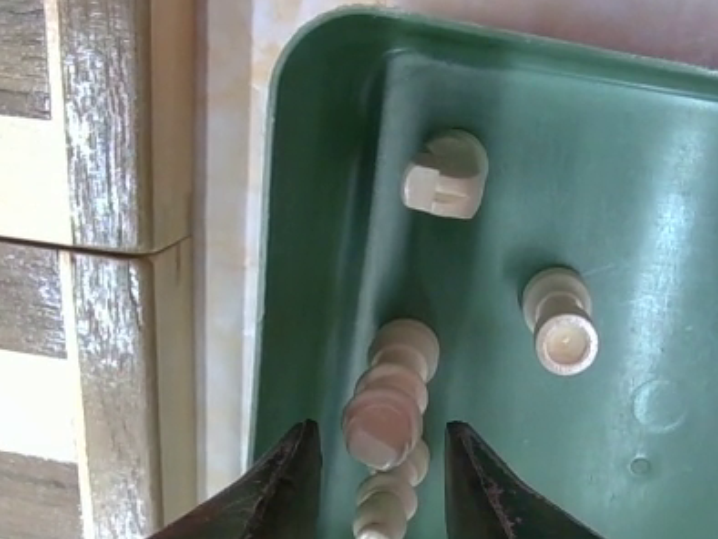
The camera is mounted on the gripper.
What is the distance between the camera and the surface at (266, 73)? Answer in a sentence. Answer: The camera is separated from the surface at (266, 73) by 6.9 inches.
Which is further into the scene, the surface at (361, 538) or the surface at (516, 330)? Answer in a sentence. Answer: Of the surface at (361, 538) and the surface at (516, 330), the more remote from the camera is the surface at (516, 330).
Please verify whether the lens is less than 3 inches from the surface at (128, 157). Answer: No.
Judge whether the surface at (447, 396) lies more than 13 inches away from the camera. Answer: No.
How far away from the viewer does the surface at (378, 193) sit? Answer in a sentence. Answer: The image puts the surface at (378, 193) at a depth of 7.0 inches.
